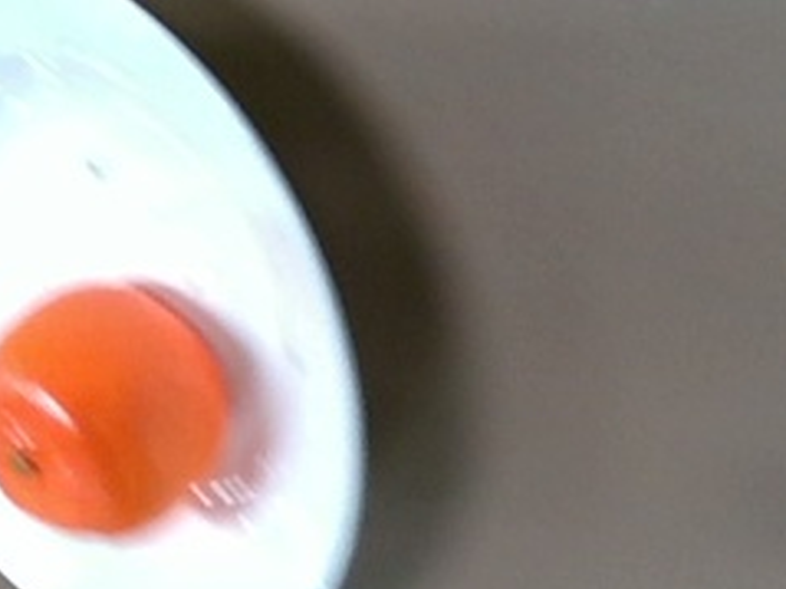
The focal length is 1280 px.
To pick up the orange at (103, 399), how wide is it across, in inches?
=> 3in
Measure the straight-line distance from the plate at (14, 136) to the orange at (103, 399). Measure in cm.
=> 9cm
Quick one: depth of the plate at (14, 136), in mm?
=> 378mm
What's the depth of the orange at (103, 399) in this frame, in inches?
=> 13in
